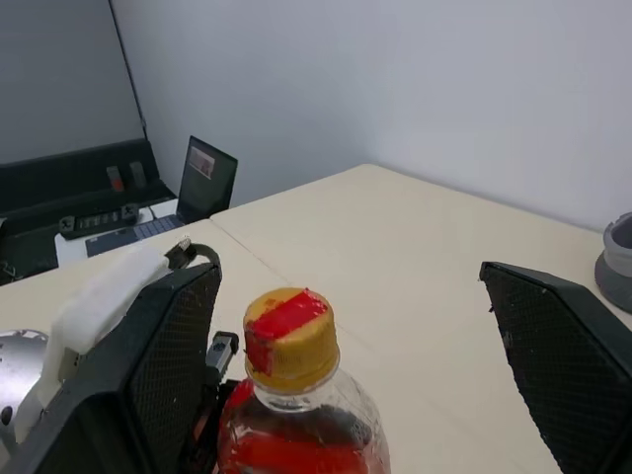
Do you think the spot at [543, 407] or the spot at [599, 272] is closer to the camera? the spot at [543, 407]
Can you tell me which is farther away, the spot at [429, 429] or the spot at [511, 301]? the spot at [429, 429]
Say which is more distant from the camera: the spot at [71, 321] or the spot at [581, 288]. the spot at [71, 321]
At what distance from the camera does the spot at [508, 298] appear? about 9.1 centimeters
